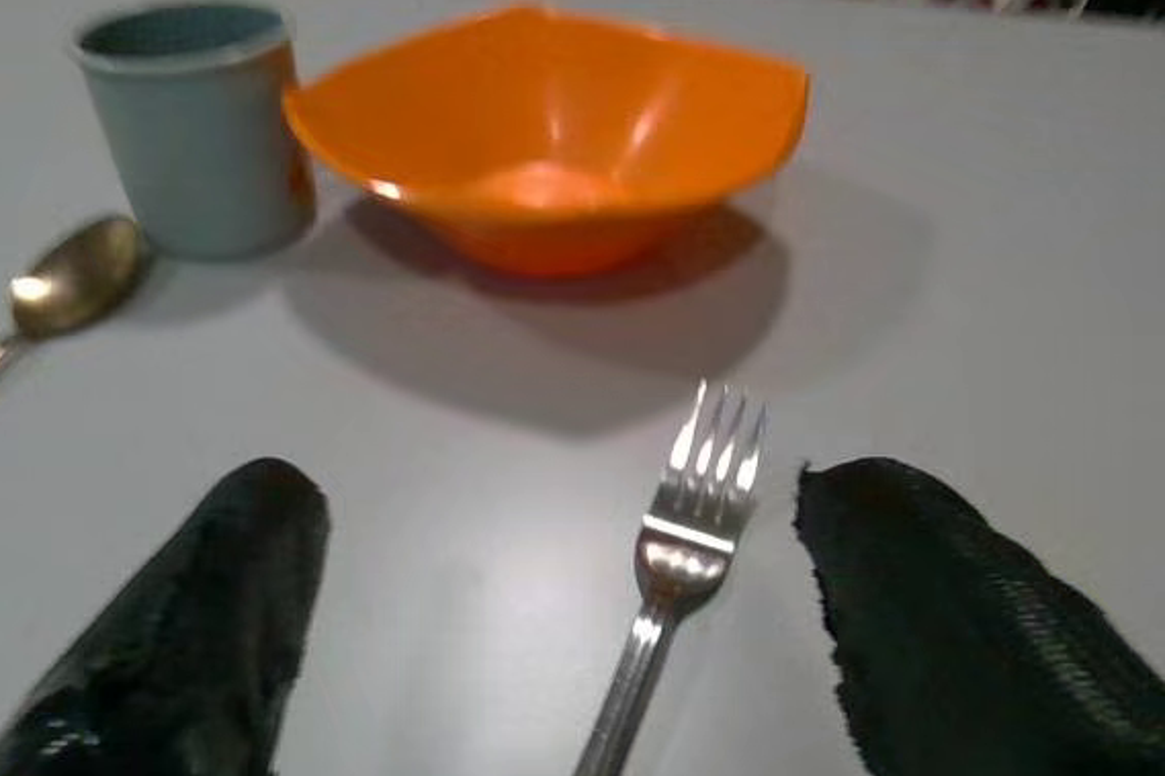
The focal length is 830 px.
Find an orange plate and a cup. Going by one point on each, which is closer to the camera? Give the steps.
Orange plate: pixel (553, 138), depth ≈ 39.0 cm
Cup: pixel (189, 76), depth ≈ 28.6 cm
Comparison: 28.6 < 39.0
Closer to the camera: cup
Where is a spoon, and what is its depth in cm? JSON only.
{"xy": [84, 279], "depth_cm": 31.2}
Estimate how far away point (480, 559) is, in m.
0.23
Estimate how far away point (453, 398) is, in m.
0.28
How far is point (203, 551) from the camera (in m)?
0.08
